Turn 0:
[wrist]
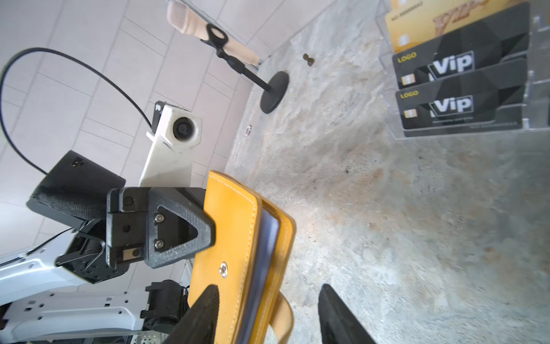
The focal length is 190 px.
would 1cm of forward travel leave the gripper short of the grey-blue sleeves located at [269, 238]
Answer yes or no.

yes

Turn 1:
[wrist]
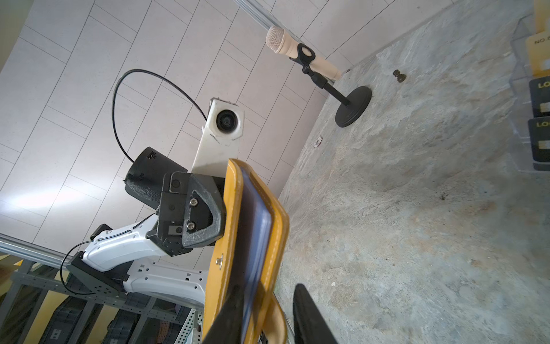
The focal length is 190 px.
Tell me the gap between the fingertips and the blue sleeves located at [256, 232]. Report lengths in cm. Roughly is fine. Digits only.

3

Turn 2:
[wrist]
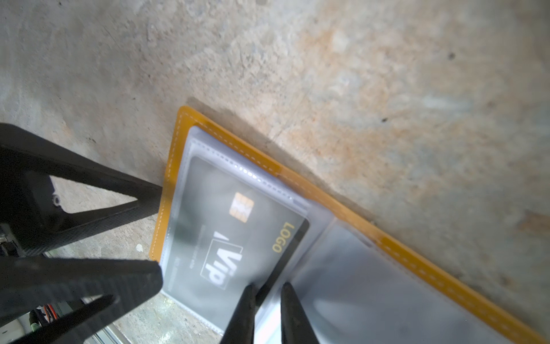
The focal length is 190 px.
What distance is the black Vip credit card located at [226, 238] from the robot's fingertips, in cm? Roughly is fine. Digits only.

3

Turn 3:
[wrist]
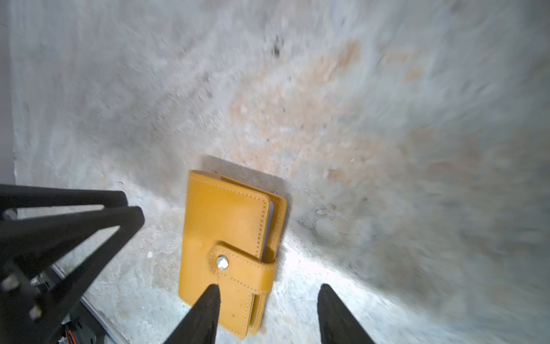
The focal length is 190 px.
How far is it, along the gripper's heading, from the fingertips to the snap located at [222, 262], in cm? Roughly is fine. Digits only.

3

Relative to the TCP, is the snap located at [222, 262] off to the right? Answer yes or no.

no

